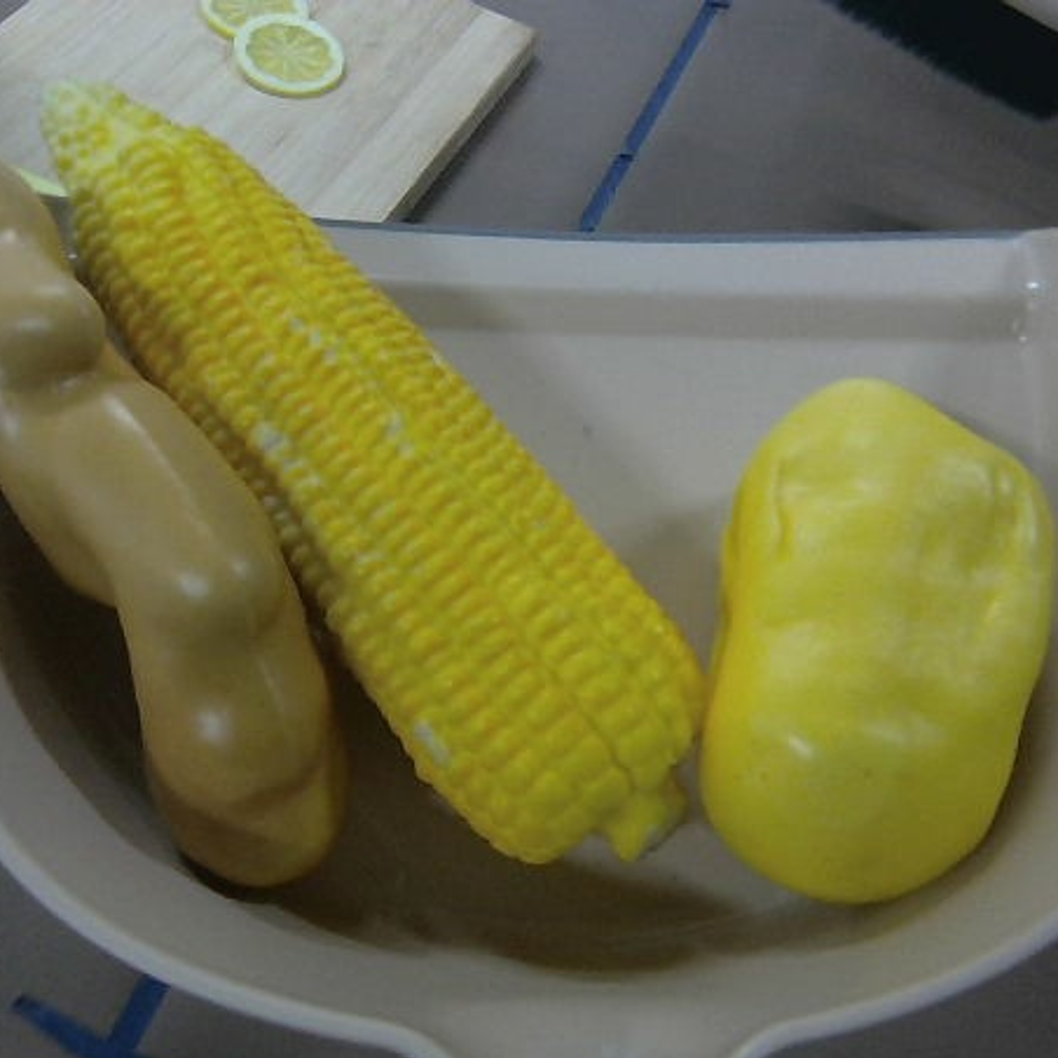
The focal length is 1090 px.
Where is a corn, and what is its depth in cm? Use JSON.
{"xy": [394, 518], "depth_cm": 17.7}
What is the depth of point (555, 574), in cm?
17.9
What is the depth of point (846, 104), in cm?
67.7
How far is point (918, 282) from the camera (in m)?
0.231
